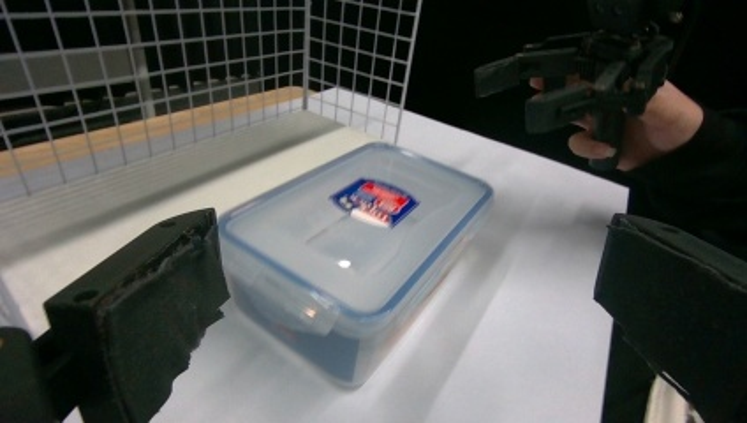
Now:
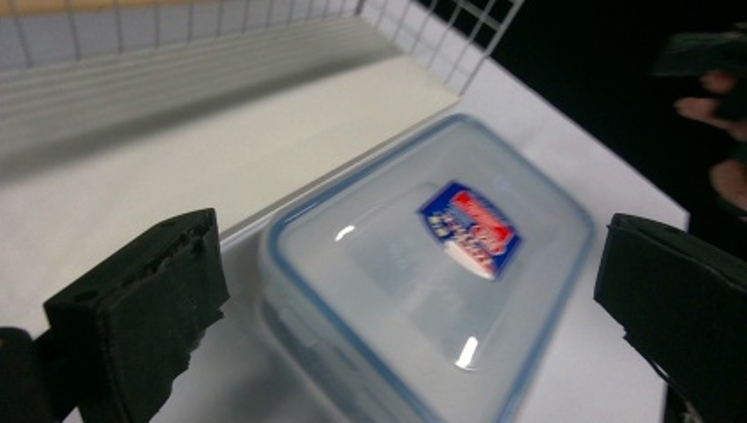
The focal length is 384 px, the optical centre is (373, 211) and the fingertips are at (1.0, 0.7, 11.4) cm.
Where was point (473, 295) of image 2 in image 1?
[372, 237]
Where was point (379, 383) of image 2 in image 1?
[297, 290]
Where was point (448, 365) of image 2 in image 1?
[350, 275]
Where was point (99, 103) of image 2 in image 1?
[111, 195]
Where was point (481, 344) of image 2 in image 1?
[378, 263]
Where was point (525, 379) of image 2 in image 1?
[418, 279]
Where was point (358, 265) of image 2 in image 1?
[284, 230]
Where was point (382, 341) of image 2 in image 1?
[299, 267]
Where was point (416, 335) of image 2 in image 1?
[326, 262]
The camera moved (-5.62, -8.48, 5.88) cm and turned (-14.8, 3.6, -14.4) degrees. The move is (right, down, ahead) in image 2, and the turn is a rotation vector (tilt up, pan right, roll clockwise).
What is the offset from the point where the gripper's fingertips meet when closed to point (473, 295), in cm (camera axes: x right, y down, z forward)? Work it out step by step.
Same point in image 1: (372, 237)
Lens distortion: small
Without the rotation = (372, 237) rotated by (14.8, -3.6, 14.4) degrees = (354, 134)
Parallax in y = 134 - 295 = -161 px
Pixels from centre = 134 - 211 = -77 px
Depth = (focal length · move down - pixels from centre · move ahead) / parallax = (384 · (-8.48) - (-77) · 5.88) / (-161) = (-3256.32 - (-452.76)) / (-161) = -2803.56 / (-161) = 17.4 cm
Right of the camera = (x - centre x) · depth / focal length = (473 - 373) · 17.4 / 384 = 4.5 cm
Down from the camera = (y - centre y) · depth / focal length = (295 - 211) · 17.4 / 384 = 3.8 cm
From the fingertips = (right, down, depth) - fingertips = (4.5, 3.8, 17.4) - (1.0, 0.7, 11.4) = (3.5, 3.1, 6.0) cm
Would closing now pinch that exact spot? no
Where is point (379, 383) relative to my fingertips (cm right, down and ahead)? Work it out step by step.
Same point in image 1: (297, 290)
Lens distortion: small
Without the rotation = (297, 290) rotated by (14.8, -3.6, 14.4) degrees = (268, 167)
Parallax in y = 167 - 383 = -216 px
Pixels from centre = 167 - 211 = -44 px
Depth = (focal length · move down - pixels from centre · move ahead) / parallax = (384 · (-8.48) - (-44) · 5.88) / (-216) = (-3256.32 - (-258.72)) / (-216) = -2997.6 / (-216) = 13.9 cm
Right of the camera = (x - centre x) · depth / focal length = (379 - 373) · 13.9 / 384 = 0.2 cm
Down from the camera = (y - centre y) · depth / focal length = (383 - 211) · 13.9 / 384 = 6.2 cm
From the fingertips = (right, down, depth) - fingertips = (0.2, 6.2, 13.9) - (1.0, 0.7, 11.4) = (-0.8, 5.5, 2.5) cm
Would closing now pinch that exact spot? no
